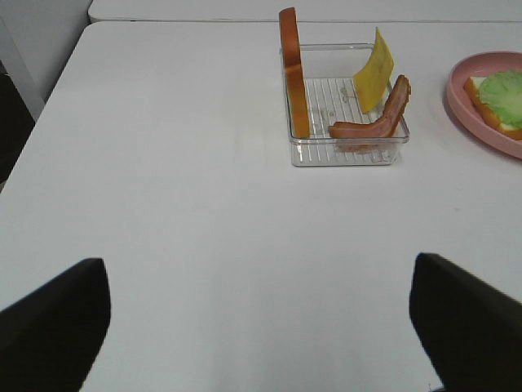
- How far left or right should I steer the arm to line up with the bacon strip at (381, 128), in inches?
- 6.1 in right
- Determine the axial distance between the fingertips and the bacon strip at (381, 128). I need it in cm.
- About 38.0 cm
